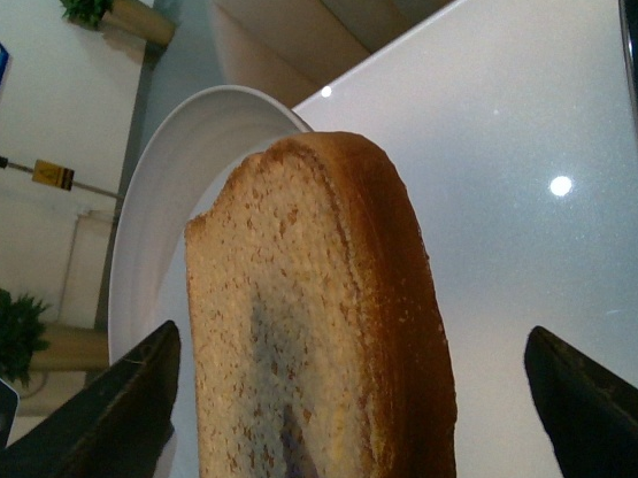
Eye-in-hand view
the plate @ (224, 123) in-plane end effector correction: left by 46 mm, up by 16 mm
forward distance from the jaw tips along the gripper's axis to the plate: 112 mm
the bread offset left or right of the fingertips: left by 6 mm
